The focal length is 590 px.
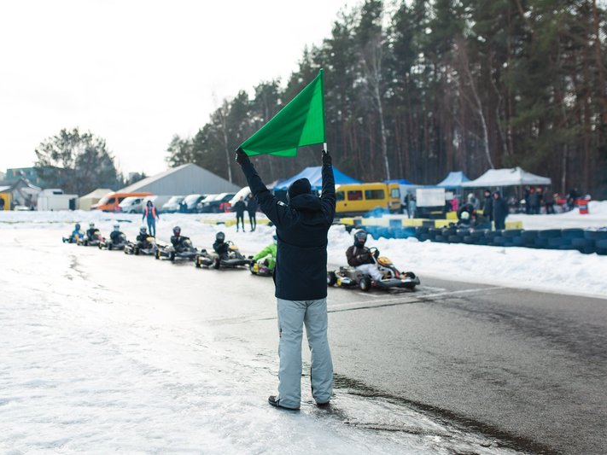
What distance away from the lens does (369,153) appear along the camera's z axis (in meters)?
60.4

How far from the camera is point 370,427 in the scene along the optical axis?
4148 mm

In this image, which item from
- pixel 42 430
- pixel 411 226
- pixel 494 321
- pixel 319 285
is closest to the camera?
pixel 42 430

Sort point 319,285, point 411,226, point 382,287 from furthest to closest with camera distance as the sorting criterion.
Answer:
point 411,226
point 382,287
point 319,285

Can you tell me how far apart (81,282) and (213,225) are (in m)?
18.2

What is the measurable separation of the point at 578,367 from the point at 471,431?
2075 millimetres

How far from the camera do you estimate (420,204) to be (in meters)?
30.3

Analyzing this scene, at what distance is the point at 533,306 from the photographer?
8.96m

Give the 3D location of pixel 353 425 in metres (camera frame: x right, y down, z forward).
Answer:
(0.35, 1.39, 4.17)

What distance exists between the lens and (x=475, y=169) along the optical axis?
52568mm

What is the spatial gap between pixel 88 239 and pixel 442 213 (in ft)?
55.8

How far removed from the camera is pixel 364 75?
5476 centimetres

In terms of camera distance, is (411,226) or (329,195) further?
(411,226)

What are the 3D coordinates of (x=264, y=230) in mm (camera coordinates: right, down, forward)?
(-1655, 143, 25037)

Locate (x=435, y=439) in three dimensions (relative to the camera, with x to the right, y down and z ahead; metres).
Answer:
(0.88, 1.41, 3.96)

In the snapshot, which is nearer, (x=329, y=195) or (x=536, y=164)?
(x=329, y=195)

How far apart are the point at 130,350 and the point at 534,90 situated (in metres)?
39.4

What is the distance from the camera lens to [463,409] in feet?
14.9

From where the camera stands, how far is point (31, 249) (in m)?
20.8

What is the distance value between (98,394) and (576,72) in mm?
41868

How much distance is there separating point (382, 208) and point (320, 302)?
103 ft

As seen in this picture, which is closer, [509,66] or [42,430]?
[42,430]

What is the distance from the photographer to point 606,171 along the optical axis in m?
44.8
